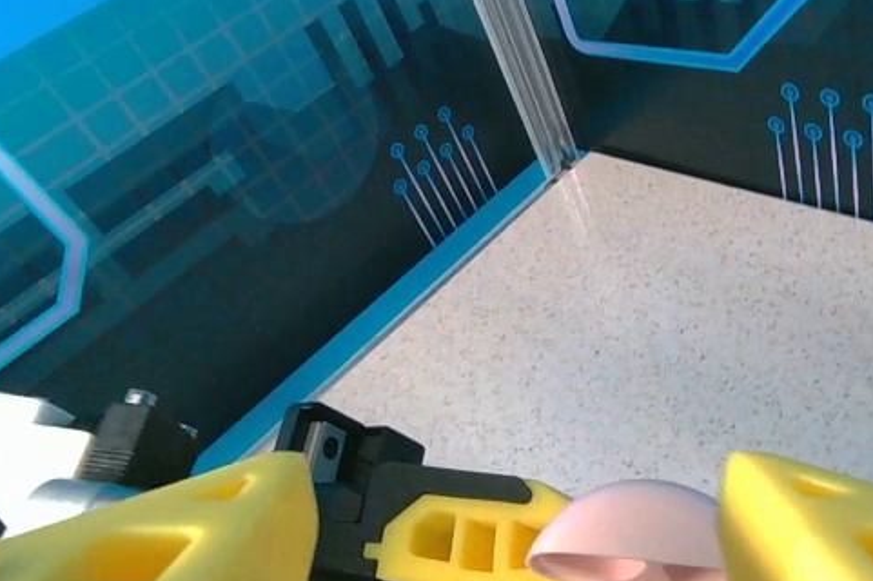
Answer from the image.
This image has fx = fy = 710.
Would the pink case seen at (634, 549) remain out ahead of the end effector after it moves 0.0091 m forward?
yes

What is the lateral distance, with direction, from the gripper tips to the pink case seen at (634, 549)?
Best guess: 22 mm to the right.

